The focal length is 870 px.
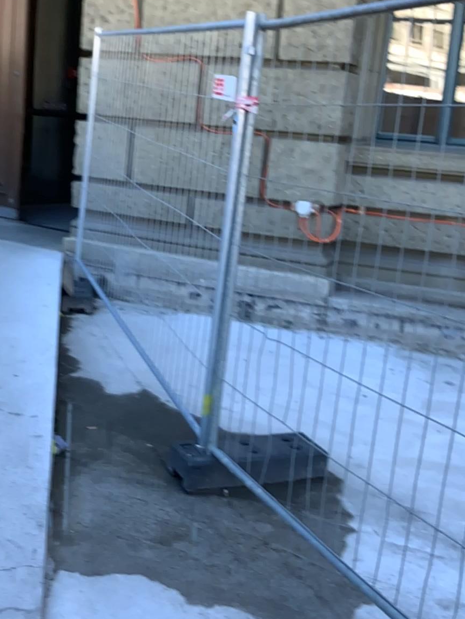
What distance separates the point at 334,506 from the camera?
12.0 feet

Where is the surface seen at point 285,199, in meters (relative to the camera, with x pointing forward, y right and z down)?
(3.19, 0.19, -0.41)

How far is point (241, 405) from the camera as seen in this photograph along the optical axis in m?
4.67

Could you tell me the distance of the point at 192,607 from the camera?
9.30ft

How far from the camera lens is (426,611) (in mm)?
2998

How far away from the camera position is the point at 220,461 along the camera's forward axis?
12.8 ft

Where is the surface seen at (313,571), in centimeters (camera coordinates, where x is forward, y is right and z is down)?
(317, 29, 93)

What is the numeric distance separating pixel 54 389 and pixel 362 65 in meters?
2.51

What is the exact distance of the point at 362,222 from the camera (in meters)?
2.80

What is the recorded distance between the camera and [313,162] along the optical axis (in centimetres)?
302

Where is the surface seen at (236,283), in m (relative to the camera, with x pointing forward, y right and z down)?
(3.60, 0.02, -0.11)

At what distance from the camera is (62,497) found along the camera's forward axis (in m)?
3.47

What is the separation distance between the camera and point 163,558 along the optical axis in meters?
3.12
